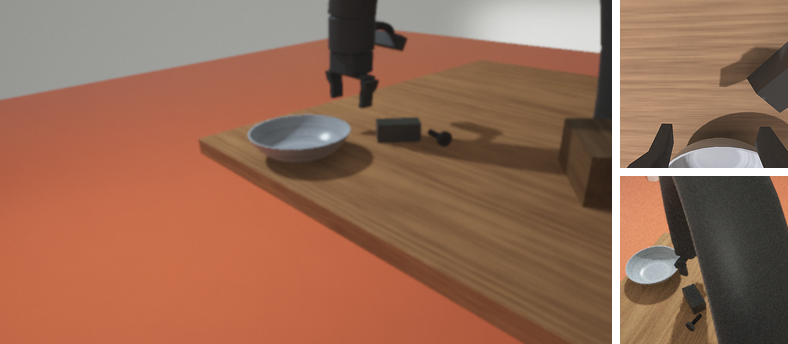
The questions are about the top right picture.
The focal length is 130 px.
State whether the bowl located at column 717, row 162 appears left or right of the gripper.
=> Right
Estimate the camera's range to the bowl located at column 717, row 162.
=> 20.5 cm
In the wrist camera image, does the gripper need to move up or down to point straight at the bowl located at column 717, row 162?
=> Down
